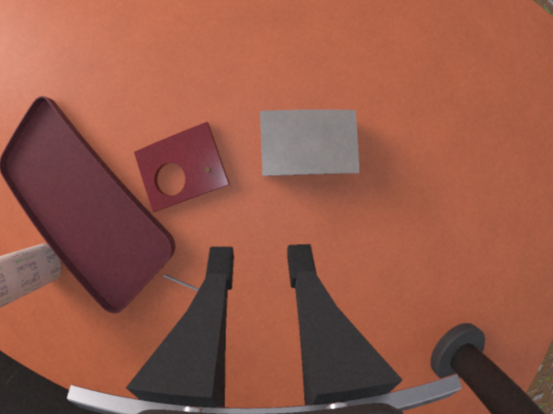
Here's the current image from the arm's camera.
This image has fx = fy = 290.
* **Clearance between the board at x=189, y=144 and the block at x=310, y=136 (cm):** 4
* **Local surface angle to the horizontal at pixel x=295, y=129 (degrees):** 0
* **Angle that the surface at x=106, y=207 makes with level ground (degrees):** 0
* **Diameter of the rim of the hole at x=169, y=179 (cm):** 4
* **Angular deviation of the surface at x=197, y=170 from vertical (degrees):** 90
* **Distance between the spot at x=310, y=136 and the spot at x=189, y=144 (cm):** 13
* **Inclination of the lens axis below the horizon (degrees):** 84
